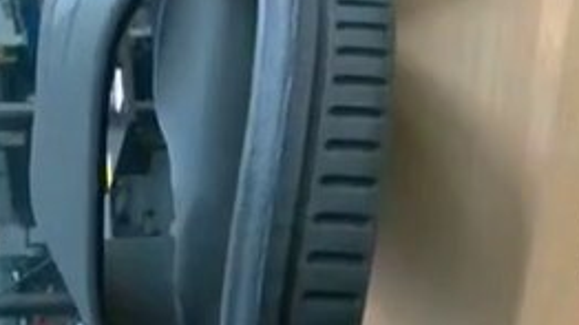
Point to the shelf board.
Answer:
(491,113)

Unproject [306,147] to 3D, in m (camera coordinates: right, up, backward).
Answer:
(0.002, 0.002, -0.088)

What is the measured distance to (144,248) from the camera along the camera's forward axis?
0.425 ft

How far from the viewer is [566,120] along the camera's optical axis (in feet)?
0.427

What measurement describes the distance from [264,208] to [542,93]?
67mm

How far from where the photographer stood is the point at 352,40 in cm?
9.1

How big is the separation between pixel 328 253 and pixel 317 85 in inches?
0.80

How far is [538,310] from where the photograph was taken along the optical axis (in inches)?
5.40

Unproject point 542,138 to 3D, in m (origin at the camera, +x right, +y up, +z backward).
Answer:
(0.044, 0.004, -0.132)

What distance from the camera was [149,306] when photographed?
130mm

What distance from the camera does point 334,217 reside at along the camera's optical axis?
0.088 m

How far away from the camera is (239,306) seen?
0.282 ft

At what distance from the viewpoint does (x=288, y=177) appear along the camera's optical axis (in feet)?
0.284
